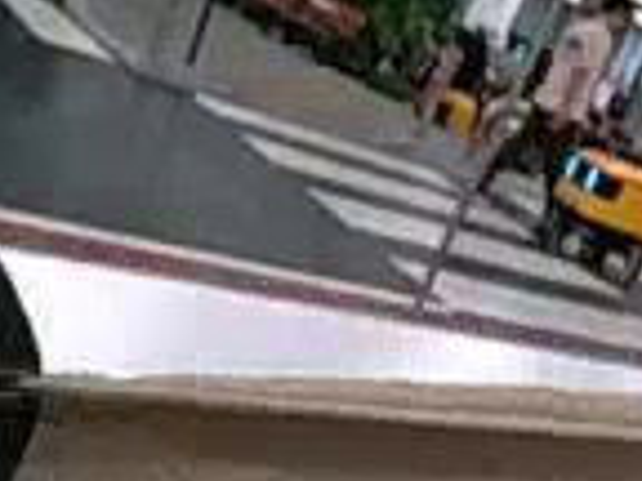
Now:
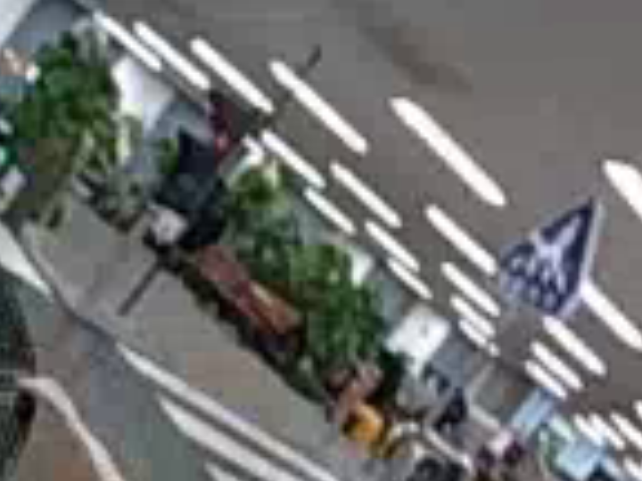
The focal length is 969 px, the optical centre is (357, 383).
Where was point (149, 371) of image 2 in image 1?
[230, 114]
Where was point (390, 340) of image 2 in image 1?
[466, 17]
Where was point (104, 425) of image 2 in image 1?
[202, 178]
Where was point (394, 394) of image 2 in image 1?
[482, 72]
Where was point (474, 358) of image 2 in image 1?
[555, 12]
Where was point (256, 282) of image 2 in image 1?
out of view
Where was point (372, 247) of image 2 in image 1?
out of view
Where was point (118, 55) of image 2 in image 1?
out of view
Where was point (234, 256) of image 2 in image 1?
out of view
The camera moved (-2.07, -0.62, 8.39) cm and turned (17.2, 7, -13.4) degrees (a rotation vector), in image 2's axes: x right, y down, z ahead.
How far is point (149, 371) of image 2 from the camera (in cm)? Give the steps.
In image 1: (230, 114)
Lens distortion: small
Corrected for the turn = (230, 114) rotated by (-17.2, -7, 13.4) degrees = (147, 372)
Parallax in x = 147 - 149 = -2 px, too small to triangulate
Depth by eye ≈ 658.6 cm
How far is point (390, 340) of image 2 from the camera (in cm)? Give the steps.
In image 1: (466, 17)
Lens distortion: small
Corrected for the turn = (466, 17) rotated by (-17.2, -7, 13.4) degrees = (388, 342)
Parallax in x = 388 - 390 = -2 px, too small to triangulate
Depth by eye ≈ 783.5 cm
